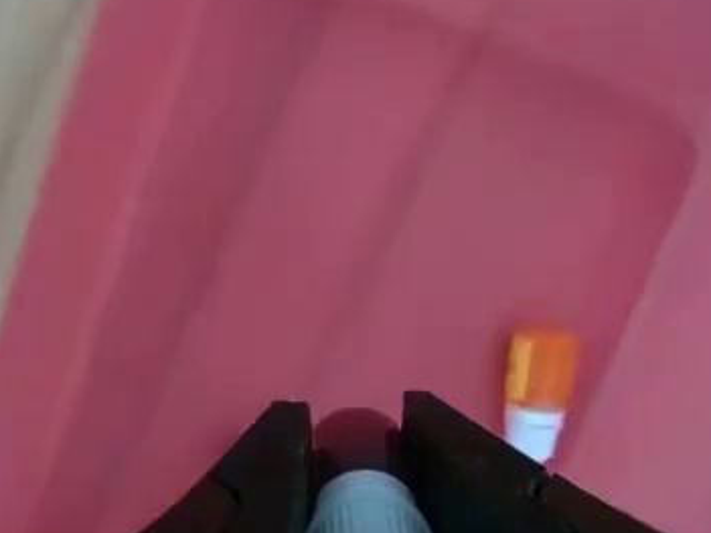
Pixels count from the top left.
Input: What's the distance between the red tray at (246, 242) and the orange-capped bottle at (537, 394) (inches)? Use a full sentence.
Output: The direct distance between the red tray at (246, 242) and the orange-capped bottle at (537, 394) works out to 3.9in.
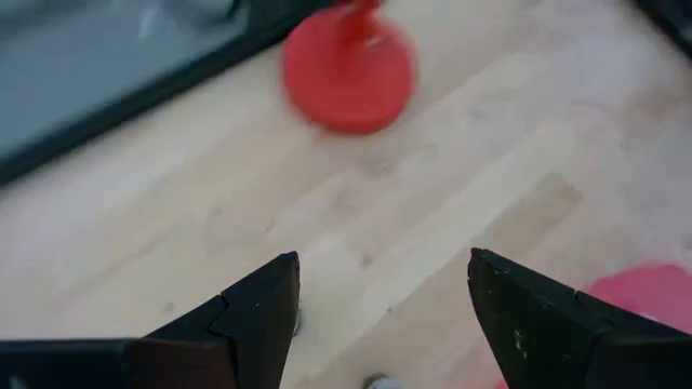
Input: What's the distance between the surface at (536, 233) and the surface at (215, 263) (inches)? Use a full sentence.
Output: The direct distance between the surface at (536, 233) and the surface at (215, 263) works out to 13.2in.
